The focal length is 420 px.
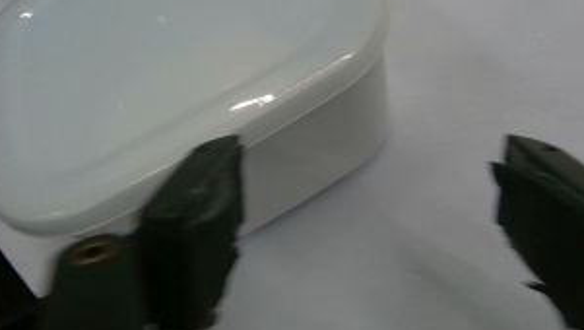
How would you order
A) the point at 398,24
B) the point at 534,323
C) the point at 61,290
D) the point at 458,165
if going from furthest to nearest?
1. the point at 398,24
2. the point at 458,165
3. the point at 534,323
4. the point at 61,290

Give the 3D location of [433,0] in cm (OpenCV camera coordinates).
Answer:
(7.1, -8.2, 20.1)

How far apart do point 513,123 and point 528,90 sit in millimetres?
18

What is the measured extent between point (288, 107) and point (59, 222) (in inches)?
3.02

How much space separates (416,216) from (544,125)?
2.49 inches

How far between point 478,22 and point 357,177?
96 millimetres

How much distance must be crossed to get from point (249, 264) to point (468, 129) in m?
0.102

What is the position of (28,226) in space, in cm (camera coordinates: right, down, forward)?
(-8.0, 1.8, 13.9)

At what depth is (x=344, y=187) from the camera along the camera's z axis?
169 mm

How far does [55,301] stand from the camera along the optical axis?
2.34 inches

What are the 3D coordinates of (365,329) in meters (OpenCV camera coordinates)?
(0.025, 0.055, 0.143)

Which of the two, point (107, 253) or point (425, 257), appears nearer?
point (107, 253)

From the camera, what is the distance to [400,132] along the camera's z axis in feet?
0.567

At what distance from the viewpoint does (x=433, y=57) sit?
185mm

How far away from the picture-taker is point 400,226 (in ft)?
0.509

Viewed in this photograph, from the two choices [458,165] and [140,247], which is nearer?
[140,247]

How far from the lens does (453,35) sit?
188 millimetres

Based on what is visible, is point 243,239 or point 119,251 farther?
point 243,239

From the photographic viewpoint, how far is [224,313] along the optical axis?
0.159 meters

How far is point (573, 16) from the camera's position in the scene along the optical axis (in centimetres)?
17.4

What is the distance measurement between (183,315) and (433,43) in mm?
165

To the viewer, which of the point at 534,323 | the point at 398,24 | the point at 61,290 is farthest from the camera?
the point at 398,24

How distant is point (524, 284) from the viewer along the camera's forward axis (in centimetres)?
13.4
